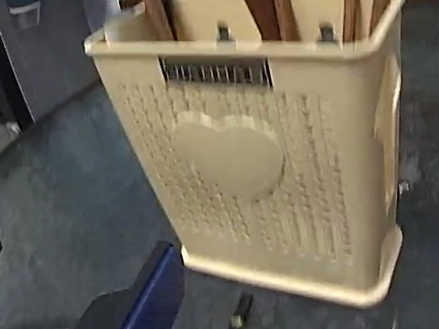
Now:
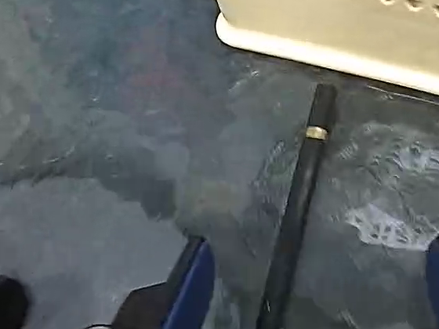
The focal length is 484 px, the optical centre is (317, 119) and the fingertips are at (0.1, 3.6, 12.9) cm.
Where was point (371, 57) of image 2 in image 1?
[272, 276]
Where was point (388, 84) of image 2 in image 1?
[284, 291]
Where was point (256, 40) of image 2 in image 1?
[205, 264]
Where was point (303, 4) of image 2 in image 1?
[227, 246]
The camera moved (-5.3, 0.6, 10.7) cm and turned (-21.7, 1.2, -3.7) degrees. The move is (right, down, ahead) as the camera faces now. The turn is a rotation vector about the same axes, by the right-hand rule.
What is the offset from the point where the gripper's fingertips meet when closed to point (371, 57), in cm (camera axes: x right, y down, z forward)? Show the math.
Match in image 1: (272, 276)
Lens distortion: small
Without the rotation = (272, 276) rotated by (21.7, -1.2, 3.7) degrees = (260, 84)
Parallax in x = 260 - 371 = -111 px
Pixels from centre = 260 - 317 = -57 px
Depth = (focal length · move right - pixels from centre · move ahead) / parallax = (484 · (-5.3) - (-57) · 10.7) / (-111) = (-2565.2 - (-609.9)) / (-111) = -1955.3 / (-111) = 17.6 cm
Right of the camera = (x - centre x) · depth / focal length = (371 - 317) · 17.6 / 484 = 2.0 cm
Down from the camera = (y - centre y) · depth / focal length = (57 - 119) · 17.6 / 484 = -2.3 cm
Offset = (right, down, depth) - fingertips = (2.0, -2.3, 17.6) - (0.1, 3.6, 12.9) = (1.9, -5.9, 4.7) cm
Between the fingers? no
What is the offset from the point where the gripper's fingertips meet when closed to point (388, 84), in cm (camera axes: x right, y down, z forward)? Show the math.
Match in image 1: (284, 291)
Lens distortion: small
Without the rotation = (284, 291) rotated by (21.7, -1.2, 3.7) degrees = (271, 99)
Parallax in x = 271 - 388 = -117 px
Pixels from centre = 271 - 317 = -46 px
Depth = (focal length · move right - pixels from centre · move ahead) / parallax = (484 · (-5.3) - (-46) · 10.7) / (-117) = (-2565.2 - (-492.2)) / (-117) = -2073 / (-117) = 17.7 cm
Right of the camera = (x - centre x) · depth / focal length = (388 - 317) · 17.7 / 484 = 2.6 cm
Down from the camera = (y - centre y) · depth / focal length = (84 - 119) · 17.7 / 484 = -1.3 cm
Offset = (right, down, depth) - fingertips = (2.6, -1.3, 17.7) - (0.1, 3.6, 12.9) = (2.5, -4.9, 4.8) cm
Between the fingers? no
